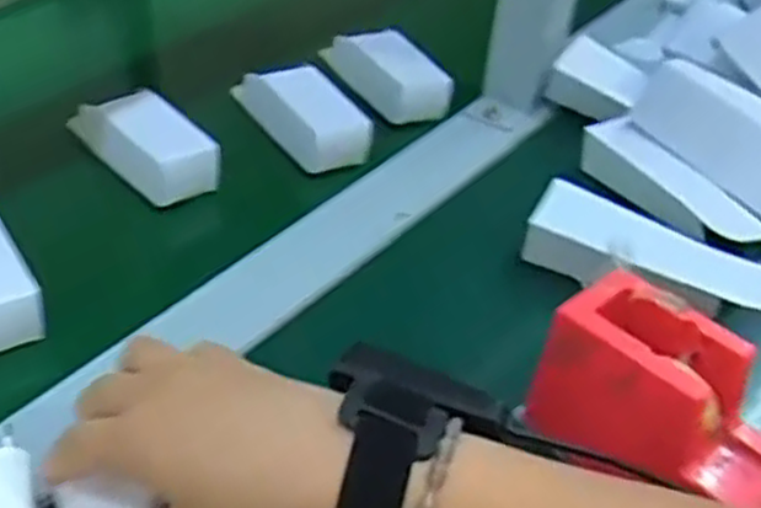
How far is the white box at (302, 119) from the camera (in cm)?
64.9
